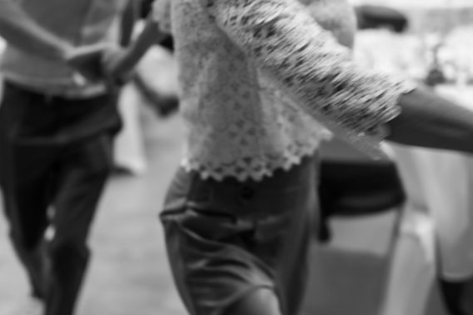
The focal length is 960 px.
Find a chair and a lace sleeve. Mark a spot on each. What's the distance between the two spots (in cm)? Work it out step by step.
Chair: pixel (355, 185), depth ≈ 304.1 cm
Lace sleeve: pixel (296, 46), depth ≈ 153.0 cm
Difference in the image plane ≈ 46.7 cm
Depth difference = 304.1 − 153.0 = 151.1 cm
Distance = √(difference in the image plane² + depth difference²) = √(46.7² + 151.1²) = 158.2 cm
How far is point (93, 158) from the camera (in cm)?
266.4
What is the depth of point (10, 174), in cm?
261.9
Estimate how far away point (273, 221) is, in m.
1.898
